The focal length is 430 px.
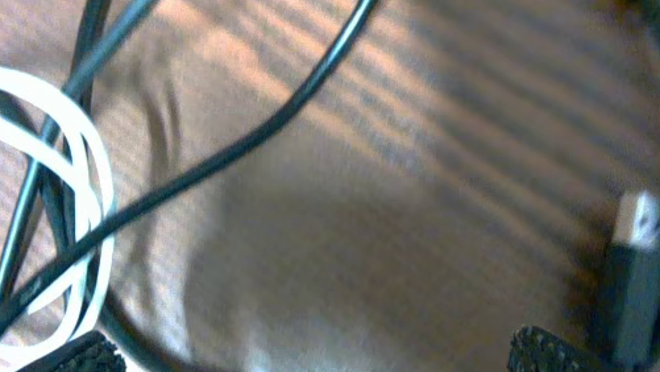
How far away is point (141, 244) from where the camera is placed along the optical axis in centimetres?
12.6

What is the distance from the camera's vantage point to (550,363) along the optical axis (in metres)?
0.080

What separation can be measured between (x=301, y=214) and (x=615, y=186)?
0.277ft

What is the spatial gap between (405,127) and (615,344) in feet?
0.248

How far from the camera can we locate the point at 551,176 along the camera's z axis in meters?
0.117

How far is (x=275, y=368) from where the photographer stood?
0.117 metres

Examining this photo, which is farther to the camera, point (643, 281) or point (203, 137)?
point (203, 137)

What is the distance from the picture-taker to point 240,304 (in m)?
0.121

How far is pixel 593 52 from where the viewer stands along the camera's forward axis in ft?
0.396

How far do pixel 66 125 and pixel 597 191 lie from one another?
150mm

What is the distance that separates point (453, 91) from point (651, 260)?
65mm

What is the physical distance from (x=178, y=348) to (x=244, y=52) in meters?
0.090

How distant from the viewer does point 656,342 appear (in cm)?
10.7

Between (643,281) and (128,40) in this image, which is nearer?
(643,281)

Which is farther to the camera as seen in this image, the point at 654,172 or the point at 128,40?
the point at 128,40

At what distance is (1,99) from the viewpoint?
13.5cm

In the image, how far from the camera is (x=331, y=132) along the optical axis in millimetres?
125

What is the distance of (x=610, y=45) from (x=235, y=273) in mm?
122

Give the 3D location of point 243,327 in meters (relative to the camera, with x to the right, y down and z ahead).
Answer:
(-0.025, 0.040, 0.119)

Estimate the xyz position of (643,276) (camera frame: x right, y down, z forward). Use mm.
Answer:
(77, 22, 106)

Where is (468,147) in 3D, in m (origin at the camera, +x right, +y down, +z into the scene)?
(0.038, -0.011, 0.120)
